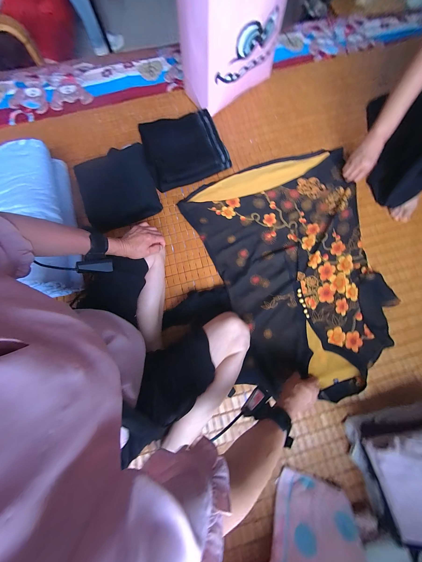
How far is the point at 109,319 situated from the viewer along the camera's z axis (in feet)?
1.299

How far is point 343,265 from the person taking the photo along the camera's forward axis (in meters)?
0.592

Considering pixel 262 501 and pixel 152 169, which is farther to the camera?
pixel 152 169

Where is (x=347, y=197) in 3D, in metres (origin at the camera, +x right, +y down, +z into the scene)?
(0.479, -0.293, 0.645)

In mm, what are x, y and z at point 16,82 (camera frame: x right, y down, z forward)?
(-790, -805, 745)

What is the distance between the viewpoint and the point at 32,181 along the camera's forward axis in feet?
1.737

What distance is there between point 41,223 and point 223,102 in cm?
76.1

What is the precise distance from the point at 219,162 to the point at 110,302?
59.3 cm

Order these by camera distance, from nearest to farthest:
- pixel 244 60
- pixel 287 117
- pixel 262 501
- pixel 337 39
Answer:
pixel 262 501
pixel 244 60
pixel 287 117
pixel 337 39

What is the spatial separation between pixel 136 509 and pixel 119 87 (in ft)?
3.941

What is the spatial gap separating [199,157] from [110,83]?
1.845 feet

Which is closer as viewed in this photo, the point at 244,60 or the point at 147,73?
the point at 244,60

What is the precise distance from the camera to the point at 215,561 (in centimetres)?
17.9

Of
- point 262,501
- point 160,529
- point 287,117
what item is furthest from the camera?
point 287,117

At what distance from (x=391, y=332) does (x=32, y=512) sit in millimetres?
795

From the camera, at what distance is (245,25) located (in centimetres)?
49.2

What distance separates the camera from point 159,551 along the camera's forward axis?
15.2 centimetres

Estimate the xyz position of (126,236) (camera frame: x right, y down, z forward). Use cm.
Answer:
(-21.6, -11.6, 47.3)

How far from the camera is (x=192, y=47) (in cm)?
55.3

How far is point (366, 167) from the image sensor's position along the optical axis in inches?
23.64

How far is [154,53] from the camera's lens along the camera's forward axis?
2.596 feet

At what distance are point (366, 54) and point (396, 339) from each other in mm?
1134

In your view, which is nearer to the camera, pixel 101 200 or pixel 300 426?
pixel 300 426
